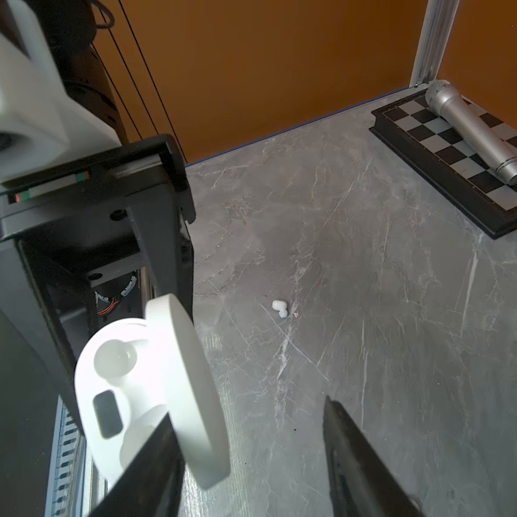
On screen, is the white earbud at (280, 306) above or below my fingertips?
above
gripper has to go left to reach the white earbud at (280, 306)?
no
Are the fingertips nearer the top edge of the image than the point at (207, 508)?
yes
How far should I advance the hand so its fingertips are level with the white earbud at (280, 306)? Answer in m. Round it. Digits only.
0.27
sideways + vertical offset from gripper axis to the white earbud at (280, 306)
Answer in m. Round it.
right: 0.03 / down: 0.16
